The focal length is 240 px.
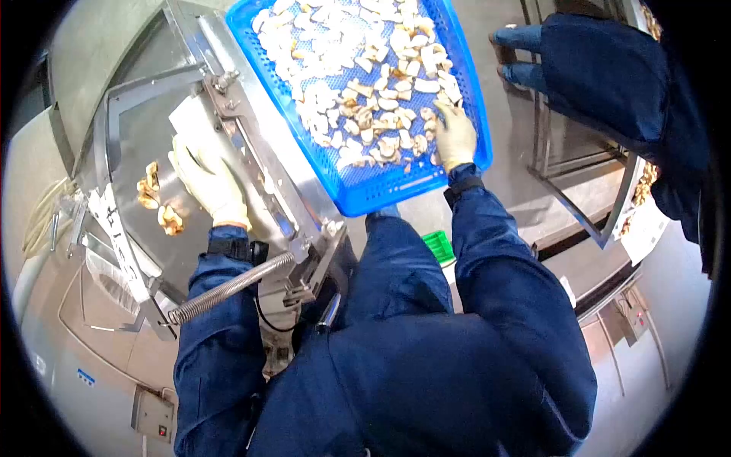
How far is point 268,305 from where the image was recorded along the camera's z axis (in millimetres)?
1492

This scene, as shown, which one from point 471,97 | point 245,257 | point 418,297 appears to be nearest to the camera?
point 245,257

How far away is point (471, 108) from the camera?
0.461 meters

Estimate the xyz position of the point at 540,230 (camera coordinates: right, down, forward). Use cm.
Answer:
(143.9, 7.7, 145.5)

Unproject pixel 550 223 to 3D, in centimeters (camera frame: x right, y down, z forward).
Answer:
(154.4, 2.3, 142.3)

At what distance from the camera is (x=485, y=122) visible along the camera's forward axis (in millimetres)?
432

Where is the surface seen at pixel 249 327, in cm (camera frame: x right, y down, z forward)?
(-13.9, 13.7, 25.3)

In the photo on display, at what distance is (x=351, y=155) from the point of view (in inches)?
22.62

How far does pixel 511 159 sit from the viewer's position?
111.4cm

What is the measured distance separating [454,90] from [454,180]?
0.775 ft

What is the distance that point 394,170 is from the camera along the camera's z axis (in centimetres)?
60.4

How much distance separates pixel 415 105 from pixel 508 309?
18.65 inches

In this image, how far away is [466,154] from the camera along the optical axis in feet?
1.419

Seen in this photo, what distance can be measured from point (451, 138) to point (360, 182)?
28.2 cm

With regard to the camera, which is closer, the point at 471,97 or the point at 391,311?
the point at 391,311

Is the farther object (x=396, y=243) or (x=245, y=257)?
(x=396, y=243)

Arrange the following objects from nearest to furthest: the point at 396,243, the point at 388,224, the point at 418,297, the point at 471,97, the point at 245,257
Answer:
the point at 245,257
the point at 418,297
the point at 471,97
the point at 396,243
the point at 388,224

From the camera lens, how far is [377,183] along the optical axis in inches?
24.72

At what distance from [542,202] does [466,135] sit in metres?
1.258

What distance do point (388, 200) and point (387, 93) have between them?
0.256 metres

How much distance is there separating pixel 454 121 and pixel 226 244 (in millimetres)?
466

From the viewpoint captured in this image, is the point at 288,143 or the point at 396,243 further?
the point at 396,243

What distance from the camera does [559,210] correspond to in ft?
4.373
